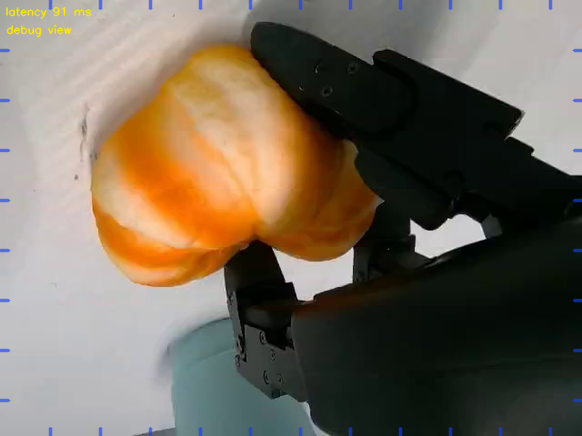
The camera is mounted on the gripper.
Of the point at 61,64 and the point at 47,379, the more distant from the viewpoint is the point at 47,379.
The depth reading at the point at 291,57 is 9.6 cm.
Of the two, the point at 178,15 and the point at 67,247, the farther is the point at 67,247.
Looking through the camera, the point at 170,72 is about 11.6 cm away.
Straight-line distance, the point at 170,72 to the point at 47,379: 20.5 cm.
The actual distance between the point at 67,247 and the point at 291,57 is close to 12.2 cm.
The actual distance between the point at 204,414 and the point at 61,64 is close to 17.5 cm.
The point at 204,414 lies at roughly 18.9 cm from the camera.
